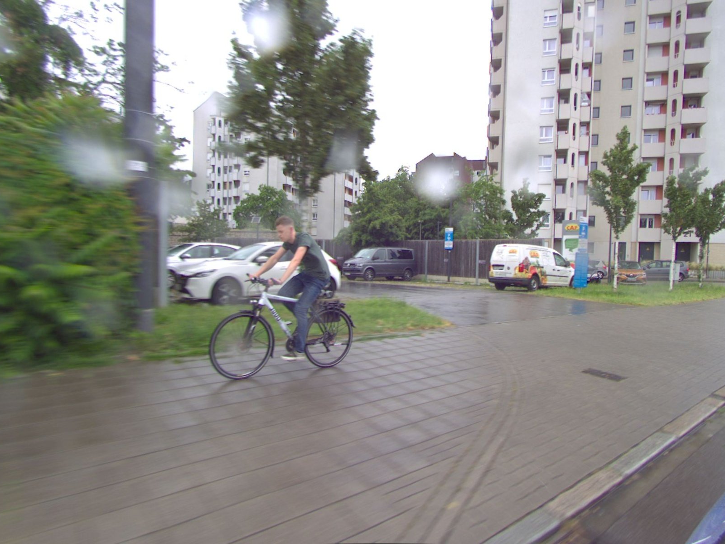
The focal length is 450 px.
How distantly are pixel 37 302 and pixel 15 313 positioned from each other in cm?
23

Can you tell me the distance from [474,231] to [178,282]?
33.1 meters

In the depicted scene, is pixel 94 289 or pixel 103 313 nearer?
pixel 94 289

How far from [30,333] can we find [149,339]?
1467 millimetres

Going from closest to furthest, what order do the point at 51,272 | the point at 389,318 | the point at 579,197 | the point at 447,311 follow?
the point at 51,272 → the point at 389,318 → the point at 447,311 → the point at 579,197

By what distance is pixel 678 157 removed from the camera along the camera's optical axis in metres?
40.4

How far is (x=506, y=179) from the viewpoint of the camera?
42.9 metres

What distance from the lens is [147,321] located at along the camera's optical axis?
7562mm

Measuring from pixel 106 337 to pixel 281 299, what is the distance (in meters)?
2.48

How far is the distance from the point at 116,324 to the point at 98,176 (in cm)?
183

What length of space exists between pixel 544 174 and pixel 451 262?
21.3 metres

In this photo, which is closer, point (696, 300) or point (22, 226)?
point (22, 226)

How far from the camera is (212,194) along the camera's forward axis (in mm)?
78965

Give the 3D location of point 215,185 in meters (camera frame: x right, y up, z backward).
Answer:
(-25.29, 14.43, -79.14)

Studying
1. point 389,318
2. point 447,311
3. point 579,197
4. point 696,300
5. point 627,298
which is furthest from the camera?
point 579,197

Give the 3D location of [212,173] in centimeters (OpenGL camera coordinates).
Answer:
(-2567, 1642, -7870)

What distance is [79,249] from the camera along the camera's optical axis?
16.6ft

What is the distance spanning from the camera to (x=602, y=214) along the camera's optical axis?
44.0 m

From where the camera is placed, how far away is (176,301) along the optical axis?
1056 cm

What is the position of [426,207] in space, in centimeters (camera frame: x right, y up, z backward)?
(668, 637, -4608)

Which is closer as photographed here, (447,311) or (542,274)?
(447,311)

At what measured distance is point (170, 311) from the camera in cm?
871

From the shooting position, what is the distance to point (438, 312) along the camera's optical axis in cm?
981
